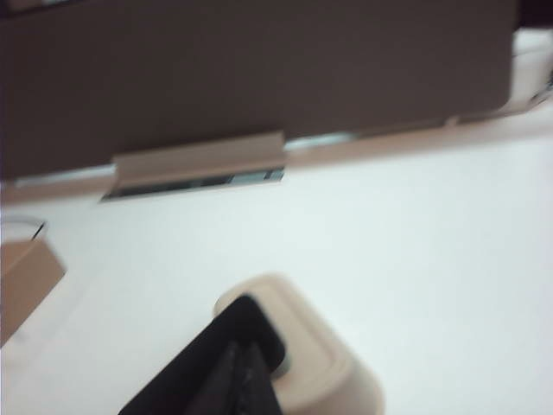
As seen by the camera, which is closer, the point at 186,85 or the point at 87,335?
the point at 87,335

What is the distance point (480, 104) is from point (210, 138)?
1.680 feet

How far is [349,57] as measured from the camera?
0.681 m

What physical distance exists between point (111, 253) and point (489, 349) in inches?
19.85

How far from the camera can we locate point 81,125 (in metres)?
0.818

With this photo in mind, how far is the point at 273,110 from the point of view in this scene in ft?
2.466

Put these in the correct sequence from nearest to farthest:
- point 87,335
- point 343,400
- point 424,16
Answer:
point 343,400
point 87,335
point 424,16

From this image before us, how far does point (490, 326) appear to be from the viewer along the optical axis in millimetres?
356

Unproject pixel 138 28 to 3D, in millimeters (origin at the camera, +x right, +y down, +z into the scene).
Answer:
(-249, -310, 690)

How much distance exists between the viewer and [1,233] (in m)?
0.724

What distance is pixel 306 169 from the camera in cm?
71.4

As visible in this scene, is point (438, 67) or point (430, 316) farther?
point (438, 67)

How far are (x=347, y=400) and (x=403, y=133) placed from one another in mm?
594

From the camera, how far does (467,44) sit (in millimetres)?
651

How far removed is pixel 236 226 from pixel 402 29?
0.421 m

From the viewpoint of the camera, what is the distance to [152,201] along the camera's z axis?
0.727 metres

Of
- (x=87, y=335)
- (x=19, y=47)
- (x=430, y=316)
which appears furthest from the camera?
(x=19, y=47)

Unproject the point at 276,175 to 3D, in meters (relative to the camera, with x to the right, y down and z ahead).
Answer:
(-0.008, -0.055, 0.715)

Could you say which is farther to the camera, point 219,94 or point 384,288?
point 219,94

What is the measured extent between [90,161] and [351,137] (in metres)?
0.569

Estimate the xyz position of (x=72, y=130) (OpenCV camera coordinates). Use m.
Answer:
(-0.438, -0.159, 0.827)

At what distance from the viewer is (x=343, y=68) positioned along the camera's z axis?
0.694m

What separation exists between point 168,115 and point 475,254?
0.606m
